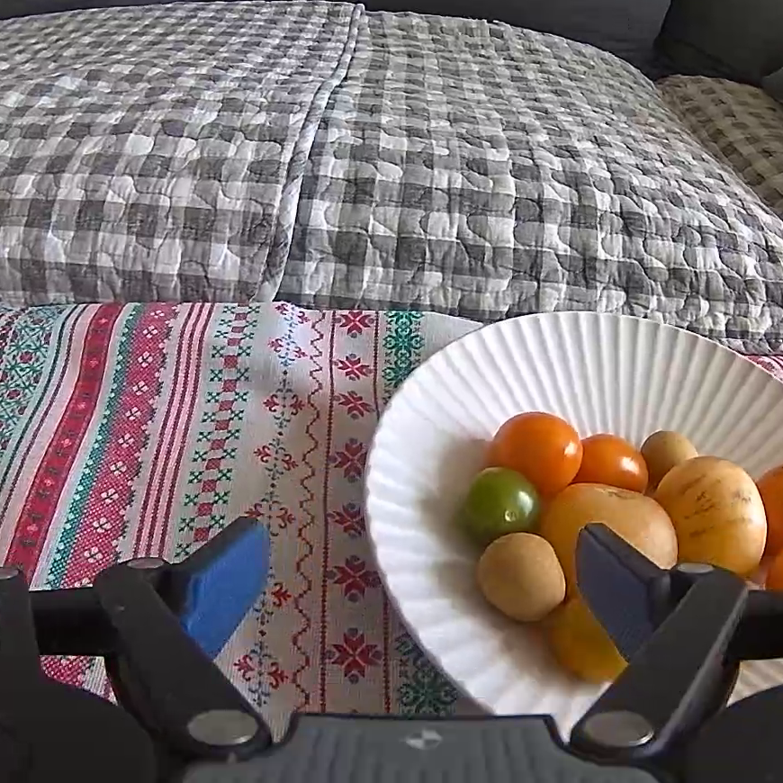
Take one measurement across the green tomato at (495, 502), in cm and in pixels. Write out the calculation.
Actual span ≈ 2.6 cm
Edge pixels: (460, 513), (536, 490)
Span in the image = √((536 − 460)² + (513 − 490)²) = 79 px
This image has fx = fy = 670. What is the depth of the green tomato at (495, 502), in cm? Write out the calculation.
Distance from the camera = focal length × actual span / span in the image = 670 × 2.6 / 79 = 22.1 cm
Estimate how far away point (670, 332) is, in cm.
29.9
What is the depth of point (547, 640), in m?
0.197
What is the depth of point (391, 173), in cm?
35.4
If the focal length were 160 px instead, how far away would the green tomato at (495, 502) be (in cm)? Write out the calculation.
Distance from the camera = focal length × actual span / span in the image = 160 × 2.6 / 79 = 5.3 cm
